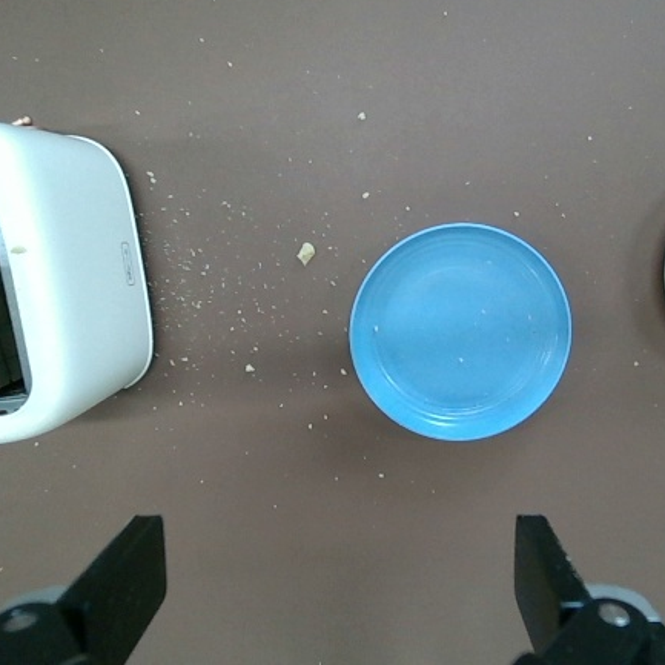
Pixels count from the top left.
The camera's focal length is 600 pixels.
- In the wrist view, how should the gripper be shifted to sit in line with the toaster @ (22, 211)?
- 0.222 metres left, 0.102 metres up
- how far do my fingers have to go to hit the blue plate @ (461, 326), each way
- 0.084 metres right, 0.007 metres up, 0.384 metres forward
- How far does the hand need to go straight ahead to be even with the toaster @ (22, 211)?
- about 0.228 metres
